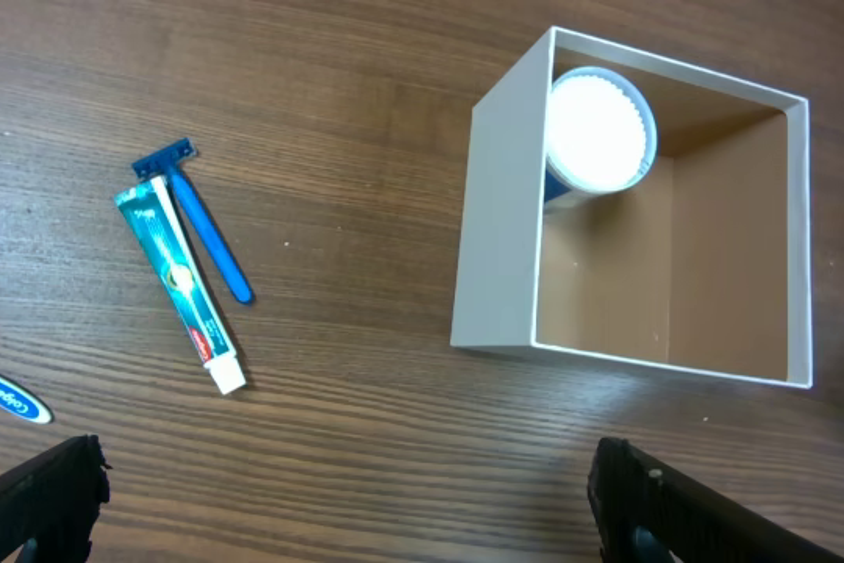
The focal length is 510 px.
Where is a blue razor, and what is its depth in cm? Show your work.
Location: (155, 164)
Edge pixels: (159, 150), (229, 290)
Apparent span = √((229 − 159)² + (290 − 150)²) = 157 px
Physical span ≈ 10.1 cm
Depth = focal length × physical span ÷ apparent span = 510 × 10.1 ÷ 157 = 32.8 cm
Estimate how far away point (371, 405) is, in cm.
34.1
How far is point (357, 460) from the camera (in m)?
0.33
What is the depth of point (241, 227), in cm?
33.9
